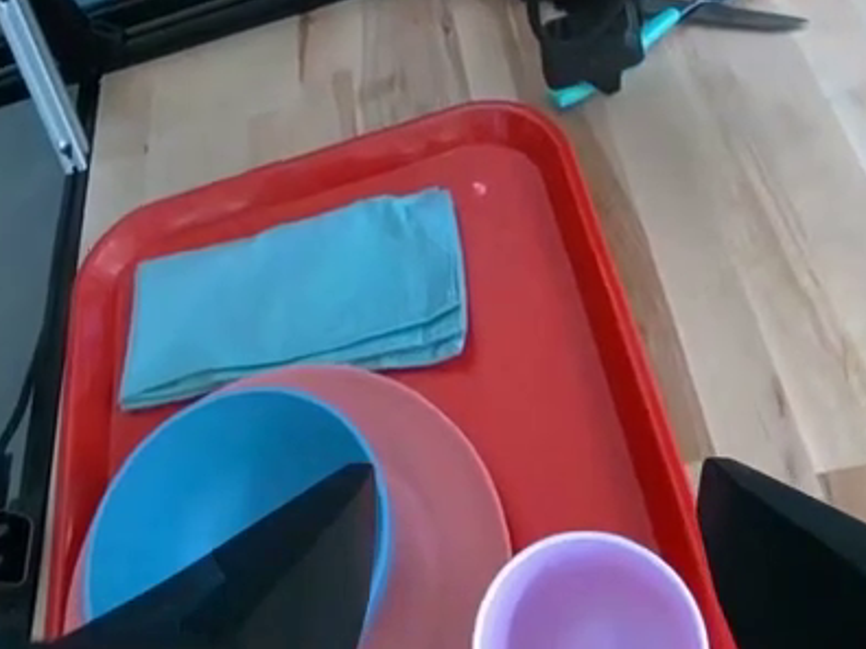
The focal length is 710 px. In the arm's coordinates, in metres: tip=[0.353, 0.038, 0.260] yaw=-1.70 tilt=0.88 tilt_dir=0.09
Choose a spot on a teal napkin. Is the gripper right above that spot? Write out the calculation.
Teal napkin: at (337, 289)
Where the gripper would land: (629, 647)
Gap right in the picture ≈ -0.164 m
Gap up in the picture ≈ 0.227 m
Picture right, in the arm's axes = (cos(yaw), sin(yaw)) = (cos(-1.70), sin(-1.70)) = (-0.129, -0.992)
Picture up, in the arm's axes = (-sin(yaw), cos(yaw)) = (0.992, -0.129)
Move = gap right × picture right + gap up × picture up = -0.164 × (-0.129, -0.992) + 0.227 × (0.992, -0.129) = (0.246, 0.133) m
New position = tip + move = (0.353, 0.038) + (0.246, 0.133) = (0.599, 0.171) m
Length of the move = √(0.246² + 0.133²) = 0.280 m
Lined up (within 0.02 m)? 0.280 ≥ 0.02, so no
